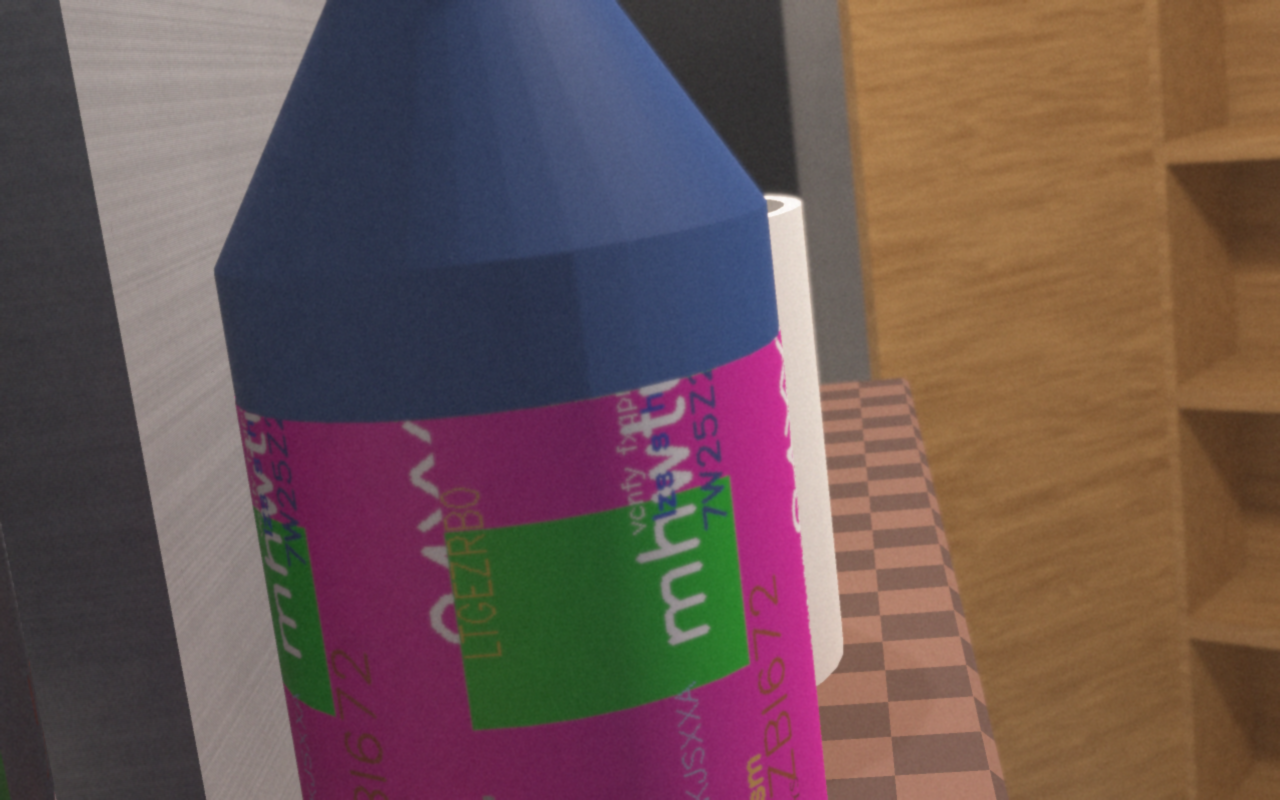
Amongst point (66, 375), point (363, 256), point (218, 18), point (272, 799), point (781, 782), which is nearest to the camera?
point (363, 256)

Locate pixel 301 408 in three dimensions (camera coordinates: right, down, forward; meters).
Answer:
(-0.033, 0.001, 0.157)

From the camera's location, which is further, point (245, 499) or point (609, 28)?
point (245, 499)

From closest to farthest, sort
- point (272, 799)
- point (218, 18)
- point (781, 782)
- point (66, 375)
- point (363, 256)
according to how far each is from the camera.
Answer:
point (363, 256) < point (781, 782) < point (66, 375) < point (272, 799) < point (218, 18)

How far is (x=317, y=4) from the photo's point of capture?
0.365m

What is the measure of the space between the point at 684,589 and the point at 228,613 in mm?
106

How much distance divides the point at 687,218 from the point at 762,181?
272.9 centimetres

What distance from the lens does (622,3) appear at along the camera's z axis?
281.4 cm

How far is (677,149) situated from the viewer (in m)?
0.161

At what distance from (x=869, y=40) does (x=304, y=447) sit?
1118mm

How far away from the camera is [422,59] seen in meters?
0.156

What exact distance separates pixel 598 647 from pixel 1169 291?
1.326m

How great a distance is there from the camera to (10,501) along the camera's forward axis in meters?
0.213

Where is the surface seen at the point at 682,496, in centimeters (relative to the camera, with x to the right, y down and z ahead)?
(0.4, 0.9, 15.8)

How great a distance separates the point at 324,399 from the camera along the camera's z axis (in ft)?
0.509

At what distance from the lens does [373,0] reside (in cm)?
16.0

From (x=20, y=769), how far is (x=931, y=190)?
115.0 centimetres

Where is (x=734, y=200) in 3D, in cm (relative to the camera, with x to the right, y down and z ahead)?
(1.0, -2.0, 16.4)

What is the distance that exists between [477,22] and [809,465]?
0.152 metres

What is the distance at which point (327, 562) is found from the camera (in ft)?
0.526

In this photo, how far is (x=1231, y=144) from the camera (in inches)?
52.53

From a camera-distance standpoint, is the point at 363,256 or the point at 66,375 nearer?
the point at 363,256

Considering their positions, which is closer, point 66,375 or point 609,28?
point 609,28
